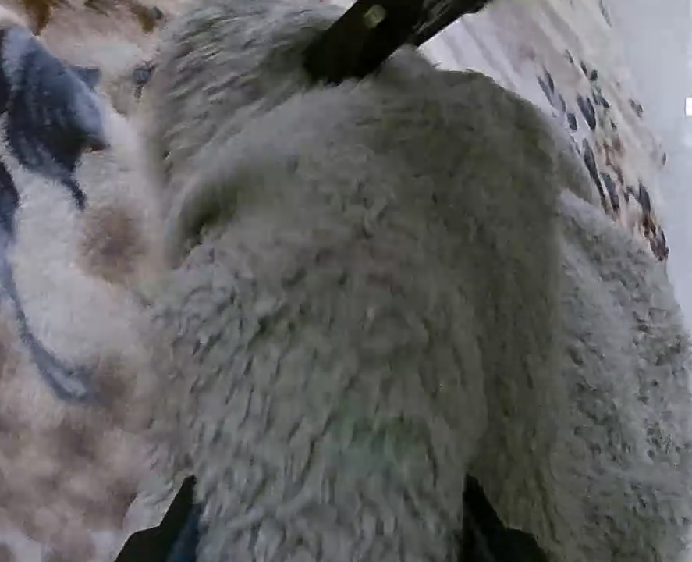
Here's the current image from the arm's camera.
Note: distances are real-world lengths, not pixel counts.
Next, the distance between pixel (x=135, y=331) and pixel (x=4, y=194). From pixel (x=135, y=331) to pixel (x=4, y=194) it is 6.0 cm.
Next, the distance between pixel (x=138, y=223) and pixel (x=136, y=377). From pixel (x=138, y=223) to pixel (x=136, y=377) it is 4.8 cm.
Next, the distance between pixel (x=206, y=482) and pixel (x=19, y=332). From pixel (x=206, y=482) to pixel (x=19, y=332) it is 7.2 cm.
the depth at pixel (x=197, y=487)? From the viewpoint of this photo, pixel (x=197, y=487) is 8.8 cm away.
Compute the depth of pixel (x=4, y=194) in camera coordinates. The depth of pixel (x=4, y=194) is 11.3 cm.
